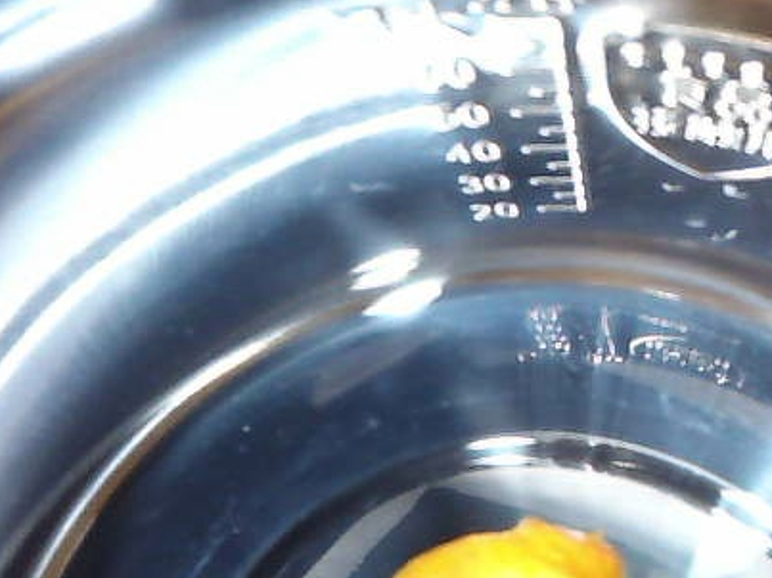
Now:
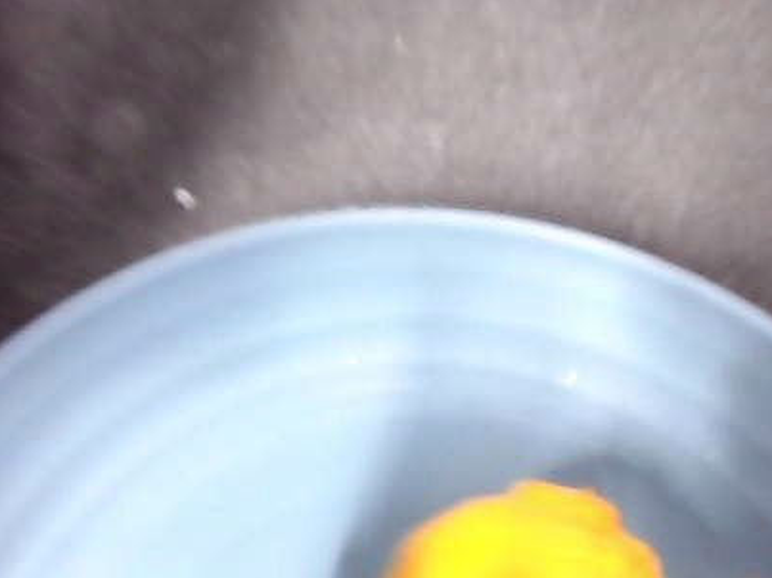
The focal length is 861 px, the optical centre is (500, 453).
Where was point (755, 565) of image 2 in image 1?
out of view
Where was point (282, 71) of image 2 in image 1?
out of view
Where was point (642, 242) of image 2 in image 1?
out of view
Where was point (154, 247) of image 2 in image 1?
out of view
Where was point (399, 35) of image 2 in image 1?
out of view
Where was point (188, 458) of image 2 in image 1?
out of view
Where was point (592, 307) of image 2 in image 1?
out of view
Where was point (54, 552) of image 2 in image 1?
out of view
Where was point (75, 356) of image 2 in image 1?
out of view
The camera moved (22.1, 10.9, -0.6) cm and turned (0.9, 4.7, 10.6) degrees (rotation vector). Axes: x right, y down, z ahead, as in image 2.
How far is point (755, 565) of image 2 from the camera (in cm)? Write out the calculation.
Match in image 1: out of view, so can't triangulate
Depth by eye ≈ 14.1 cm
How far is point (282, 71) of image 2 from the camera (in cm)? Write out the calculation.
Match in image 1: out of view, so can't triangulate
Depth by eye ≈ 17.1 cm
